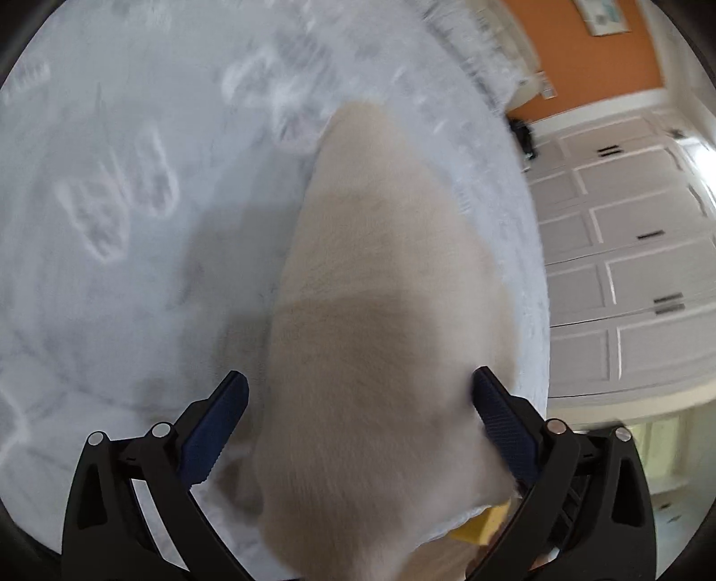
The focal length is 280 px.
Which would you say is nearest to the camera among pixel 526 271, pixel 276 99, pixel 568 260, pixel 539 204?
pixel 276 99

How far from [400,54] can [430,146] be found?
0.891 feet

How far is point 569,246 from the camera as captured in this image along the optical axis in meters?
1.37

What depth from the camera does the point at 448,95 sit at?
0.53 metres

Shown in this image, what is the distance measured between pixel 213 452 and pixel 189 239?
0.317ft

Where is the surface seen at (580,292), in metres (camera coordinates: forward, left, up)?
(1.236, -1.315, -0.008)

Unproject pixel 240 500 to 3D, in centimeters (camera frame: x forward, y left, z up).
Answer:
(10.7, 6.3, -11.4)

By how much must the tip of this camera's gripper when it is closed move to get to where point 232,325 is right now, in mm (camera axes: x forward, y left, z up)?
(-6, 60, 18)

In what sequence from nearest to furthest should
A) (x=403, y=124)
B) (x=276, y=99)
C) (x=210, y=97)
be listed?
(x=210, y=97) → (x=276, y=99) → (x=403, y=124)

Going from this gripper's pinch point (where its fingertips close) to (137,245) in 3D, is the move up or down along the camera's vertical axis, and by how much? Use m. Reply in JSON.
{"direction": "up", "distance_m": 0.056}

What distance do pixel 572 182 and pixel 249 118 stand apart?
7.217 ft

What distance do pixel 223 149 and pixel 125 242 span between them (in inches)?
3.10

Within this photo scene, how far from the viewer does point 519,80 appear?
1053 millimetres

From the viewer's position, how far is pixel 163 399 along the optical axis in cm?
9.4

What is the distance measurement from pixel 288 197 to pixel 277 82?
0.410 feet

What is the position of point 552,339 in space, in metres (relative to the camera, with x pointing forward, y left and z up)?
(1.312, -1.147, -0.289)

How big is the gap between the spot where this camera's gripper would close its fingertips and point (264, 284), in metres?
0.06

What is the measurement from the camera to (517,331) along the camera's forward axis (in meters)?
0.47

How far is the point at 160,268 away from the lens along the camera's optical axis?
10.4 cm

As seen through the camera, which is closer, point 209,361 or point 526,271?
point 209,361

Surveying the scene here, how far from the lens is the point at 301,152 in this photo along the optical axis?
180mm

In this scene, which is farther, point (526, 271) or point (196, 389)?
point (526, 271)

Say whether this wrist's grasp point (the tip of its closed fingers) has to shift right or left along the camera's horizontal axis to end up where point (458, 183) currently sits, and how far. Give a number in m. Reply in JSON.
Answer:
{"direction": "right", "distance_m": 0.156}

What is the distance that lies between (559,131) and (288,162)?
8.596ft

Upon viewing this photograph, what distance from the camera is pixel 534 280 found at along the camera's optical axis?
0.69 metres

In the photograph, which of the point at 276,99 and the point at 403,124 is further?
the point at 403,124

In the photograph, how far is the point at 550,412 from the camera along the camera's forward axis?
1.18 meters
